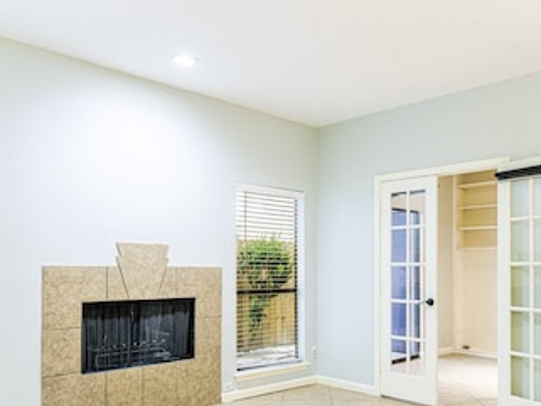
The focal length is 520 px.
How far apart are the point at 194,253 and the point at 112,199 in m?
0.90

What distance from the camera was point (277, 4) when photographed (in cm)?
330

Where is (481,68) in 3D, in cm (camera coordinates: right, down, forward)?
(173, -109, 417)

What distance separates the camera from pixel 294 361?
18.3 ft

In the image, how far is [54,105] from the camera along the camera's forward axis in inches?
165

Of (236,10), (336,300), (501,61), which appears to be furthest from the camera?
(336,300)

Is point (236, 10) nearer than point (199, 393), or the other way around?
point (236, 10)

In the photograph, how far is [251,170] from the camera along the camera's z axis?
213 inches

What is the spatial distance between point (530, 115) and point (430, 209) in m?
1.20

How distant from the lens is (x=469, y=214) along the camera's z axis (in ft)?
25.5

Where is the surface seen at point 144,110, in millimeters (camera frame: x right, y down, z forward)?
(-1068, -784, 4674)

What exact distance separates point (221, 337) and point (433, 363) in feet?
6.64

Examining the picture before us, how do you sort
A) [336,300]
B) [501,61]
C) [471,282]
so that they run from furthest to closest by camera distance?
[471,282]
[336,300]
[501,61]

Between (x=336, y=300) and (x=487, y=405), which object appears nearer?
(x=487, y=405)

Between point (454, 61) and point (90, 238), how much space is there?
320cm

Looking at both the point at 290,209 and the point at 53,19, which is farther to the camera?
the point at 290,209

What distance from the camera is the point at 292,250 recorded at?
575 cm

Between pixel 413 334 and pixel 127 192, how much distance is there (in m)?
2.95

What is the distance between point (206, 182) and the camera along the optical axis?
198 inches

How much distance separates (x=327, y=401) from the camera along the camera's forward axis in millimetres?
4894

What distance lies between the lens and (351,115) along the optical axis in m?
5.57

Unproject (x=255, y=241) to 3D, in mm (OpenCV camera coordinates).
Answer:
(-143, 416, 5446)

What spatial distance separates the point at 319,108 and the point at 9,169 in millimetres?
2860
